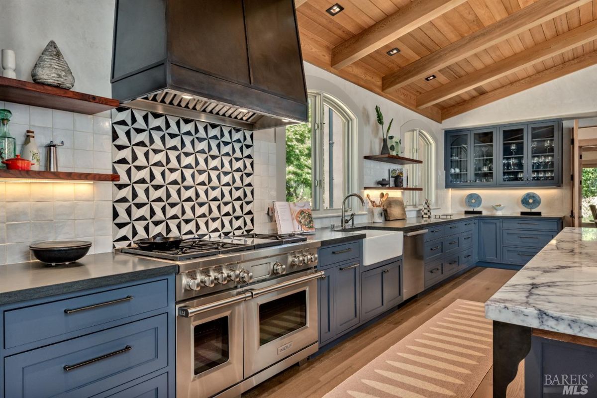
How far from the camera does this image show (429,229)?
4395mm

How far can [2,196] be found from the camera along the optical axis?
1.81 m

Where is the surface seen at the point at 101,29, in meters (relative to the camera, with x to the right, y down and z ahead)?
(-1.15, -0.99, 2.18)

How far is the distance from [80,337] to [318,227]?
2.59 meters

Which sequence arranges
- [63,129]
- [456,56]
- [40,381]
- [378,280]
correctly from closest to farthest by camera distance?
1. [40,381]
2. [63,129]
3. [378,280]
4. [456,56]

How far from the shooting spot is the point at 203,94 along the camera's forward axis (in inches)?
78.3

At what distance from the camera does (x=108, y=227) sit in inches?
86.4

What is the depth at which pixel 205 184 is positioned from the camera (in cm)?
271

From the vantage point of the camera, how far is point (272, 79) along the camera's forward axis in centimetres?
249

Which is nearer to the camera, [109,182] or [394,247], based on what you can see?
[109,182]

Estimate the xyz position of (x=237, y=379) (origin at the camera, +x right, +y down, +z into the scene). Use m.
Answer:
(-0.34, 1.00, 2.07)

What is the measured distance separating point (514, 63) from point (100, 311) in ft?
18.7

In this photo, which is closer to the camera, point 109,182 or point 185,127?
point 109,182

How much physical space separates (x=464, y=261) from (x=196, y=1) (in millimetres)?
5019

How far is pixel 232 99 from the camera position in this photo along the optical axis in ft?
7.07

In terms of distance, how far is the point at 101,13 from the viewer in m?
2.19

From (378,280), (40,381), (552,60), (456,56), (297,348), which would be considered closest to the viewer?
(40,381)

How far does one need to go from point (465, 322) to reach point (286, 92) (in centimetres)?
263

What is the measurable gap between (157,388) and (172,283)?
0.48 meters

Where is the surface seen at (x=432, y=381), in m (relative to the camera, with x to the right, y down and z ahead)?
(0.85, 1.16, 2.39)

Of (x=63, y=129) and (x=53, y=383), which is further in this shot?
(x=63, y=129)

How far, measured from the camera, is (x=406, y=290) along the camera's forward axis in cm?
389

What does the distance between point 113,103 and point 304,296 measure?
164 centimetres
